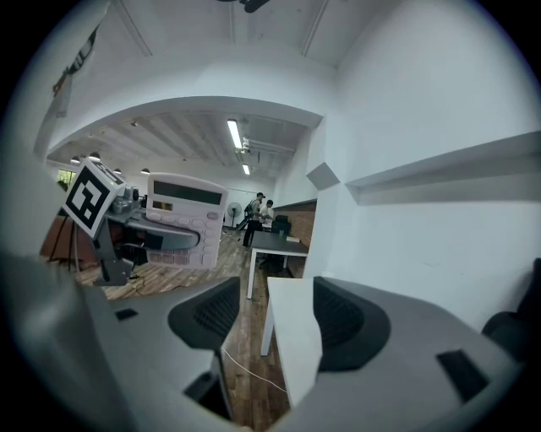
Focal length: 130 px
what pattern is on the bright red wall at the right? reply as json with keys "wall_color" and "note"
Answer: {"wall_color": "white", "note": "the wall at the right is white, not red"}
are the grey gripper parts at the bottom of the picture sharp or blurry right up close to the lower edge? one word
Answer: blurry
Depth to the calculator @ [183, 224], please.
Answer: 0.15 m
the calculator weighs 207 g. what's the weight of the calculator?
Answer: it's 207 g
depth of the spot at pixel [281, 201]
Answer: 3.93 m
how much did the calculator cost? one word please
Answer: unknown
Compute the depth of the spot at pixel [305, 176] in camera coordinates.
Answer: 2.04 m
